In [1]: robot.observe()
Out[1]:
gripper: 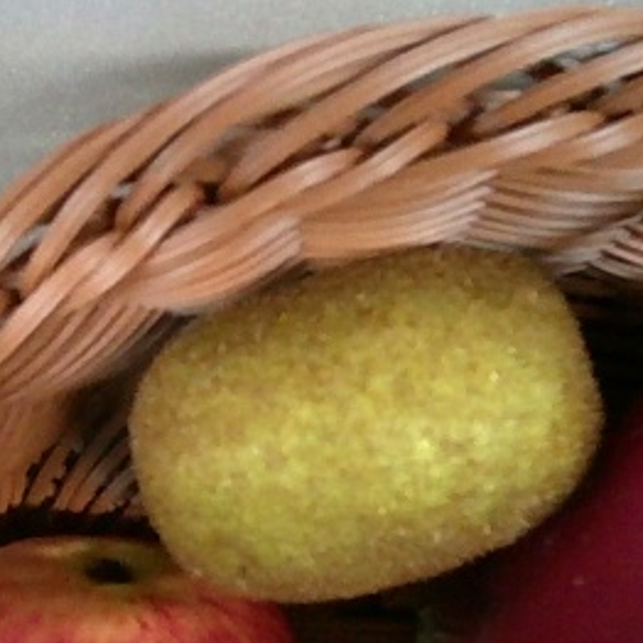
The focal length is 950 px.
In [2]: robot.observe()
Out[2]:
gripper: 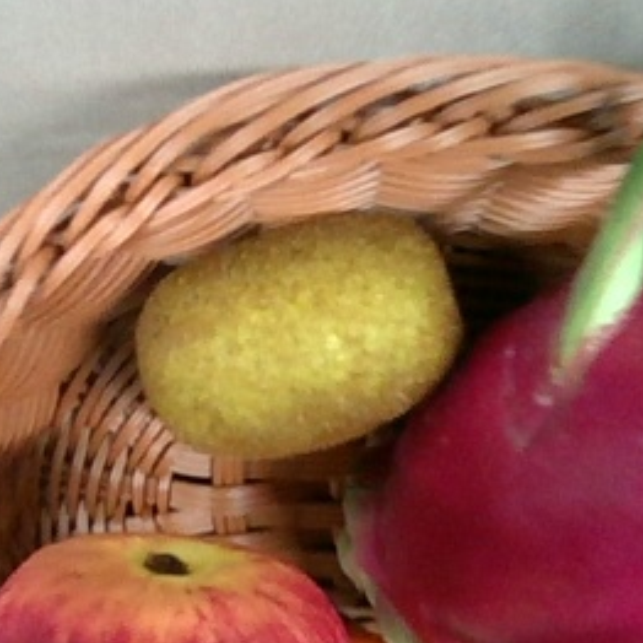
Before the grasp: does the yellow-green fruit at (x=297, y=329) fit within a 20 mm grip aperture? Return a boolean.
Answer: false
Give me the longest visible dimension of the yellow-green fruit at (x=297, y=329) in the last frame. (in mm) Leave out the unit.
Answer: 63
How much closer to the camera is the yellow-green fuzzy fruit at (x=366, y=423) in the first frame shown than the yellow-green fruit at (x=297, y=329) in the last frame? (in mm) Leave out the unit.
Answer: 60
